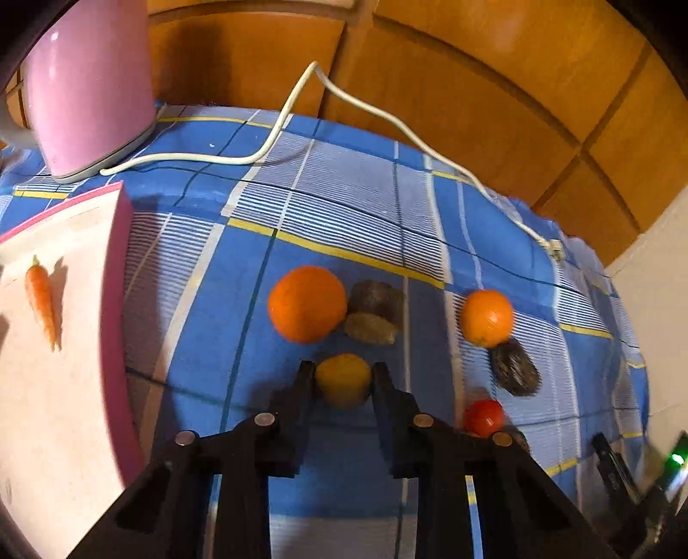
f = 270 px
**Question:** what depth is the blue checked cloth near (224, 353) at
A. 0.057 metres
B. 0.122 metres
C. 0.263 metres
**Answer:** B.

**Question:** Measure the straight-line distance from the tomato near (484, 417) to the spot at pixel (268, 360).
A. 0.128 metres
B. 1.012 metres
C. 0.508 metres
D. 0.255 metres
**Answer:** A.

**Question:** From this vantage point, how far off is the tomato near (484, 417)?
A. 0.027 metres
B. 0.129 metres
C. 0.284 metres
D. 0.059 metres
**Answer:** B.

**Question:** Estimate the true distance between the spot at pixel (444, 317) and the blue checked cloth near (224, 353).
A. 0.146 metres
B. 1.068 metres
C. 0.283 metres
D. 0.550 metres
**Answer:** A.

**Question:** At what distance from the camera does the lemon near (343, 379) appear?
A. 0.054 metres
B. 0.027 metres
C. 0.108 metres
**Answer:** C.

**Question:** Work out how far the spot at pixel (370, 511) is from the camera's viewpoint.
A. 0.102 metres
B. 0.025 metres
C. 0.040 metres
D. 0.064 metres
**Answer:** A.

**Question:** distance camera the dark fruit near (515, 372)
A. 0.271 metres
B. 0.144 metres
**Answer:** B.

